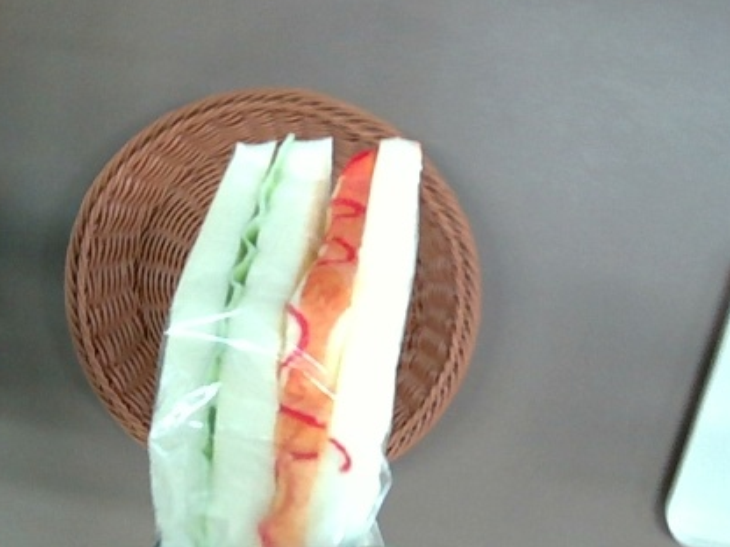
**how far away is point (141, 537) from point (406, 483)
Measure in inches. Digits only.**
9.2

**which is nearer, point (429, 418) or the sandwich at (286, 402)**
sandwich at (286, 402)

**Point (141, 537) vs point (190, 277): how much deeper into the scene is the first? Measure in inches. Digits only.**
16.3

